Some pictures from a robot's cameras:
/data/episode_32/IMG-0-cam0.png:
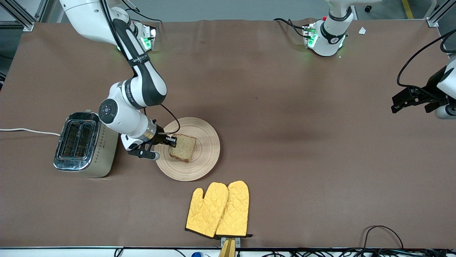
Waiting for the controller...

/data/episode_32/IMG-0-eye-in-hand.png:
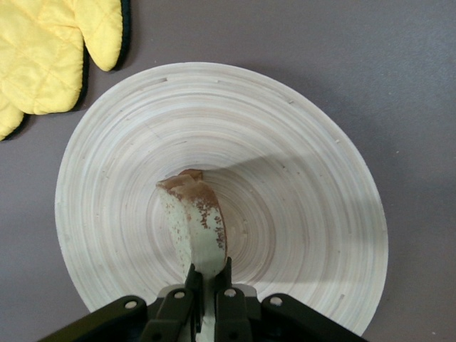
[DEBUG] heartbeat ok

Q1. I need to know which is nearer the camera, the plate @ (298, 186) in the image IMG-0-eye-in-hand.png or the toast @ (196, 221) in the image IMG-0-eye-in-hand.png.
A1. toast

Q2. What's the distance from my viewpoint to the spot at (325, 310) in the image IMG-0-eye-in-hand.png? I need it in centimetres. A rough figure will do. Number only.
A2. 23

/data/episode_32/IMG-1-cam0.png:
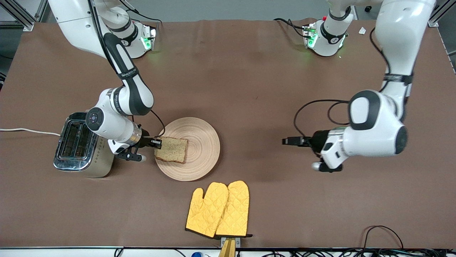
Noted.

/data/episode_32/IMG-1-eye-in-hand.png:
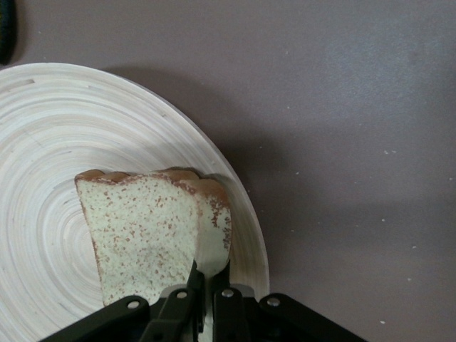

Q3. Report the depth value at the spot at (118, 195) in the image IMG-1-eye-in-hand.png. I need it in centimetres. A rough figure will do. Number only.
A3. 19

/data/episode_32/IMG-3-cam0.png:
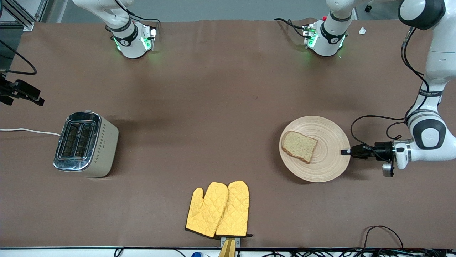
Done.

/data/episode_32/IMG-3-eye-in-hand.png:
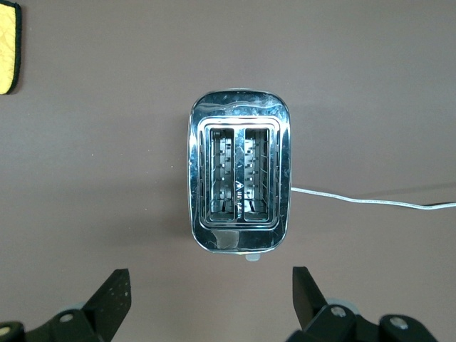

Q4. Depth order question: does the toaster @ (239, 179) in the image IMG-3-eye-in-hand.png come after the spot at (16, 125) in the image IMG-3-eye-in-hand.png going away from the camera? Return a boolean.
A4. False

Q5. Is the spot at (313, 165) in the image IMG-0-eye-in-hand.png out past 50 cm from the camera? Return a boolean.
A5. False

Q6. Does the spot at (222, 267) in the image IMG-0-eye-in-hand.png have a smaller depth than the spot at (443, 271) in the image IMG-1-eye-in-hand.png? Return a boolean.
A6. True

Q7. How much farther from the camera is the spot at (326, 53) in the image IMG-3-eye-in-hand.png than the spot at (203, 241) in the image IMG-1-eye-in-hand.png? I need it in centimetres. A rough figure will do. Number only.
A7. 43

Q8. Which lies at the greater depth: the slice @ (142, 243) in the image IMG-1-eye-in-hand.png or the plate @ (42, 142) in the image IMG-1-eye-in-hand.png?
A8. plate

